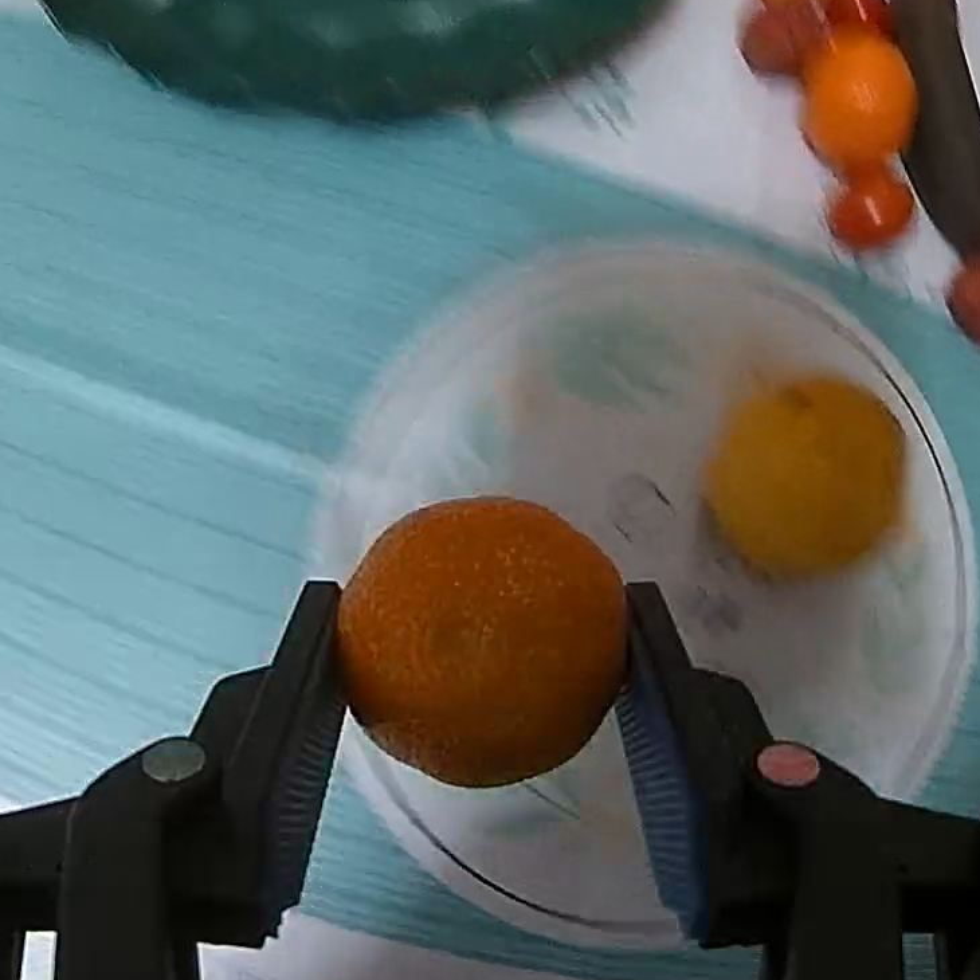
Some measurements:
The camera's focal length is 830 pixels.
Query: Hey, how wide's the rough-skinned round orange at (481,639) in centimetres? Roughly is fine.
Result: About 4 centimetres.
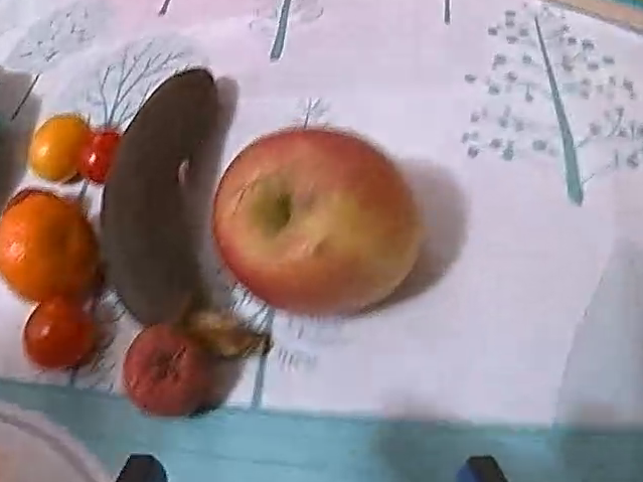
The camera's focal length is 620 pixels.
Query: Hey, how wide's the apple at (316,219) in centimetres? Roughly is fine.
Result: About 7 centimetres.
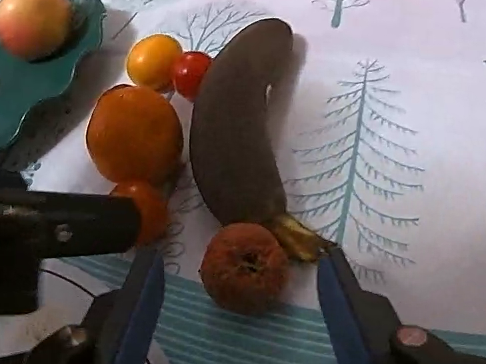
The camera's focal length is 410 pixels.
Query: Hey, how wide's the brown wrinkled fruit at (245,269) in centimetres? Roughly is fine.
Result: About 3 centimetres.
